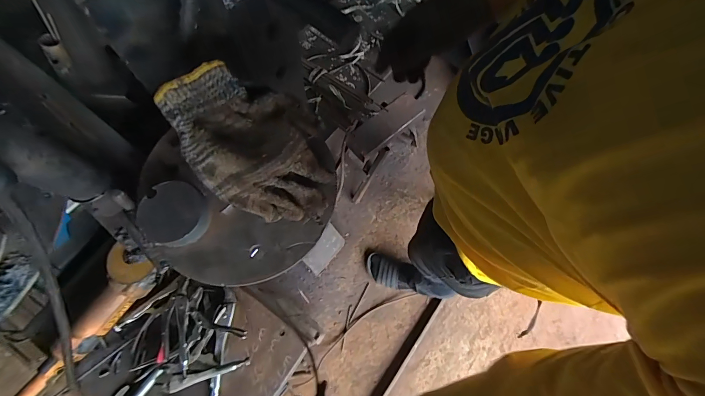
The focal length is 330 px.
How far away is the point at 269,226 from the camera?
412mm

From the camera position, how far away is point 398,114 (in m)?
1.121

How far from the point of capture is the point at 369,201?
1.339 metres

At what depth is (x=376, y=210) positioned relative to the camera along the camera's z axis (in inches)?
52.19

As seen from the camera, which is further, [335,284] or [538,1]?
[335,284]

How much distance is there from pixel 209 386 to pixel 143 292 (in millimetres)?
227

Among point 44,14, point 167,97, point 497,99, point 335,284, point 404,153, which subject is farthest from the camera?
point 404,153

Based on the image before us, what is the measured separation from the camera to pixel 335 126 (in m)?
0.968

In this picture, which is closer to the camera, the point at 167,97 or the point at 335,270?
the point at 167,97

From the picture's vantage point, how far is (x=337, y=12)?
1103 mm

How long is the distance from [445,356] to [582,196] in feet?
3.867

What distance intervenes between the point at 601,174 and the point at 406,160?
1.255 m

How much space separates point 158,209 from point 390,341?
1000 mm

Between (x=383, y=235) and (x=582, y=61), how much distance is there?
3.695 ft

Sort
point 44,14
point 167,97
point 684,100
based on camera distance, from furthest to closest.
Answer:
point 44,14 → point 167,97 → point 684,100

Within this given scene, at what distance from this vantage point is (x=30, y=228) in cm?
33.6

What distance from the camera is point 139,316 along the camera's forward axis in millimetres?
670

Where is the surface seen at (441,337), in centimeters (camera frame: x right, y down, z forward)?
(32.0, 50.1, 120.4)

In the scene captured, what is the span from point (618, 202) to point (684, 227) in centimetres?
2.8

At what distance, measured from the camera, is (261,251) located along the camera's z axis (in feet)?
1.323

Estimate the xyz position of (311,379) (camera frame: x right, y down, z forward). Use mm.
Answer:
(-132, 579, 1067)

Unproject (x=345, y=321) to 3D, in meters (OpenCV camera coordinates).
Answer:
(-0.024, 0.437, 1.186)

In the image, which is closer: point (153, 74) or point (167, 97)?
point (167, 97)
